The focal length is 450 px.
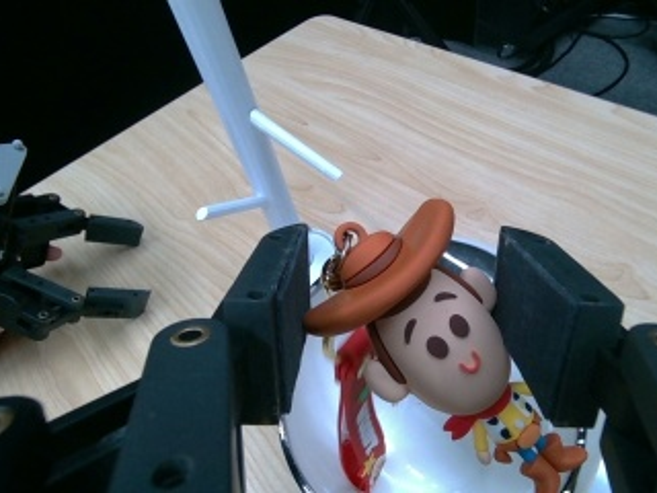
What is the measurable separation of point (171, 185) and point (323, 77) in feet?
0.665

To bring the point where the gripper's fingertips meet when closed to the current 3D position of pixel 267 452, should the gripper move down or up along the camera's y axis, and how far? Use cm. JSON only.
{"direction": "down", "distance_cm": 10.9}

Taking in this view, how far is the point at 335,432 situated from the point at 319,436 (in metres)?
0.012

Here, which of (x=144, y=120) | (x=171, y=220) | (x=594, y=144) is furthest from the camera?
(x=144, y=120)

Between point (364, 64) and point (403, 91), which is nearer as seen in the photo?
point (403, 91)

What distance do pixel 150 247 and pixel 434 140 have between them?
26.1 centimetres

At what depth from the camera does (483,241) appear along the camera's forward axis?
31.3 cm

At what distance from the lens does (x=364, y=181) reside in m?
0.378

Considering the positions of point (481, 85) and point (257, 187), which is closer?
point (257, 187)

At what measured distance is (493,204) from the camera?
331 millimetres

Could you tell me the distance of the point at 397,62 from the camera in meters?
0.482

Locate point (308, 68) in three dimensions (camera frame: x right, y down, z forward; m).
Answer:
(-0.021, -0.203, 0.512)

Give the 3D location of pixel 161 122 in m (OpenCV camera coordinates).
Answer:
(-0.183, -0.137, 0.507)

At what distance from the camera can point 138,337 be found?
12.98 inches

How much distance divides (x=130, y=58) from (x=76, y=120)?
151 millimetres

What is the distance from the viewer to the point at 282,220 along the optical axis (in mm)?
276

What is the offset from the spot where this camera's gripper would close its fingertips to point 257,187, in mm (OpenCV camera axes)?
(-58, -42, 147)

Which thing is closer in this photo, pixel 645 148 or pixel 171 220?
pixel 645 148

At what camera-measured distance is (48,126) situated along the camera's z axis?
84.1 cm

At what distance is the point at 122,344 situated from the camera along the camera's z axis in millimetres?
330

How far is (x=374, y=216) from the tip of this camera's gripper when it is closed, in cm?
24.2

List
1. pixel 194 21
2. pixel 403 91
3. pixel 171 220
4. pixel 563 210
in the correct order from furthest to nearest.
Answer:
pixel 403 91 → pixel 171 220 → pixel 563 210 → pixel 194 21

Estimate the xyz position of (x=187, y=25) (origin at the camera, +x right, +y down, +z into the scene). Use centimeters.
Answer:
(-5.7, -9.0, 18.7)

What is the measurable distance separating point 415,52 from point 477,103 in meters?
0.120

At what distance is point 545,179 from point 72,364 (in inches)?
14.72

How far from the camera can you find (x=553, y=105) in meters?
0.386

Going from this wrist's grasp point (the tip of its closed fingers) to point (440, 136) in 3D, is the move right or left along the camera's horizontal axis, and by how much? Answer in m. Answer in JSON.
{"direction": "right", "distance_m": 0.082}
